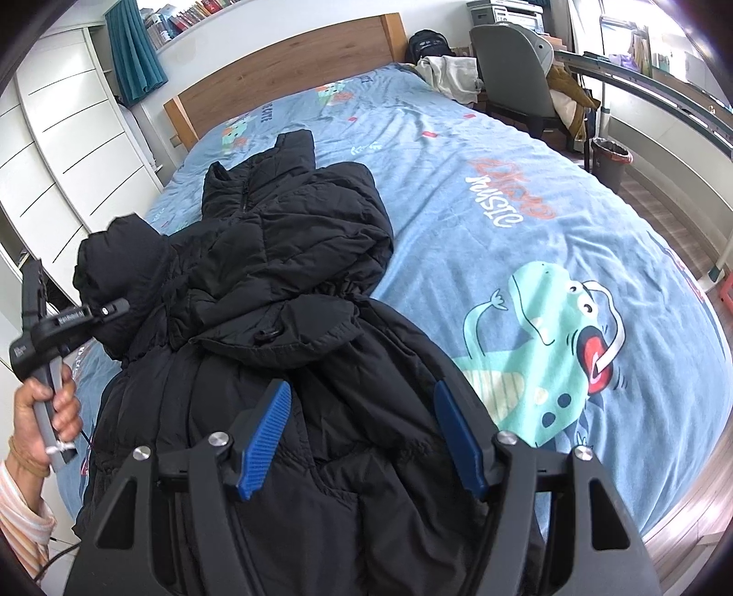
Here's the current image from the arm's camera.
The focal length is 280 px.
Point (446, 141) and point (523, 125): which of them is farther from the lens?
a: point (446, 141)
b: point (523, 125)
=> b
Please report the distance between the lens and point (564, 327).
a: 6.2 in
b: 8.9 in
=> b
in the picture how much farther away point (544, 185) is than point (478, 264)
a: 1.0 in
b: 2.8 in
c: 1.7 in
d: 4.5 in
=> b
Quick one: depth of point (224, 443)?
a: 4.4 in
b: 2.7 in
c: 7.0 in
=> b
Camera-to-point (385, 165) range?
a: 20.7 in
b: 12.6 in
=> a
